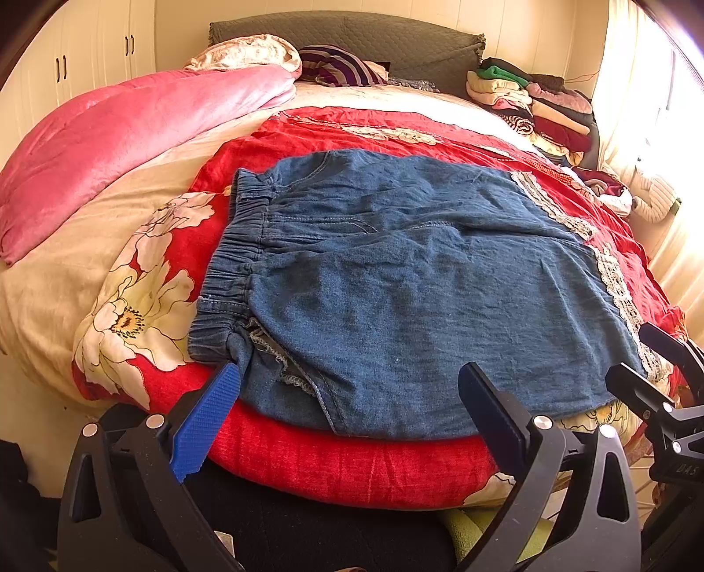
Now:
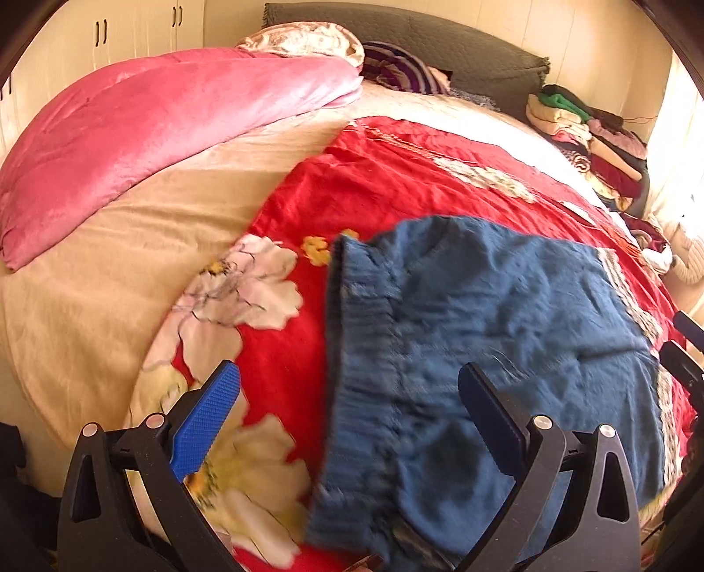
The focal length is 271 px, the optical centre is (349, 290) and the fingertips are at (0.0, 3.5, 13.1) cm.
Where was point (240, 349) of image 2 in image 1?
[170, 241]
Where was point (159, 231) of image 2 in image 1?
[127, 206]
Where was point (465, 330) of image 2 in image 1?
[323, 206]
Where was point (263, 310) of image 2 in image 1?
[187, 219]
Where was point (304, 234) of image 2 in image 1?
[225, 185]
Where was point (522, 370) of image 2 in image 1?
[382, 231]
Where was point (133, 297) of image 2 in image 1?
[108, 240]
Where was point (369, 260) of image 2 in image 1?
[255, 179]
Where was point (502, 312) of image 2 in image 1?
[365, 198]
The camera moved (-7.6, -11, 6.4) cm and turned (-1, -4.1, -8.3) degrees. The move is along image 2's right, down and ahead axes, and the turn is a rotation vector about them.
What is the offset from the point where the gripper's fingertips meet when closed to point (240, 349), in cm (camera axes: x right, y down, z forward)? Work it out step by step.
In image 1: (170, 241)
Lens distortion: too large to triangulate
Estimated depth ≈ 15.9 cm
Right of the camera ≈ -7.0 cm
Down from the camera ≈ 3.8 cm
Offset = (right, down, depth) − fingertips = (-7.0, 3.8, 15.9) − (0.0, 3.5, 13.1) = (-7.0, 0.3, 2.8) cm
Would the fingertips close on that exact spot? no
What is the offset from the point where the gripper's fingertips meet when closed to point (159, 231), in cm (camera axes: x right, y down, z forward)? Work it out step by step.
In image 1: (127, 206)
Lens distortion: too large to triangulate
Estimated depth ≈ 24.3 cm
Right of the camera ≈ -21.3 cm
Down from the camera ≈ -6.6 cm
Offset = (right, down, depth) − fingertips = (-21.3, -6.6, 24.3) − (0.0, 3.5, 13.1) = (-21.3, -10.1, 11.2) cm
Would the fingertips close on that exact spot? no
